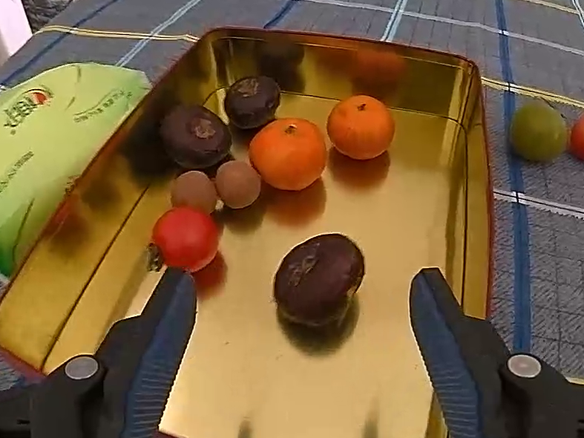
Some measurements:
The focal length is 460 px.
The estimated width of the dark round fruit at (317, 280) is 0.033 m.
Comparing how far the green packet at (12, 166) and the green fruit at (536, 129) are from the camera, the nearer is the green packet.
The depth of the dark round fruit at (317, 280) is 0.180 m.
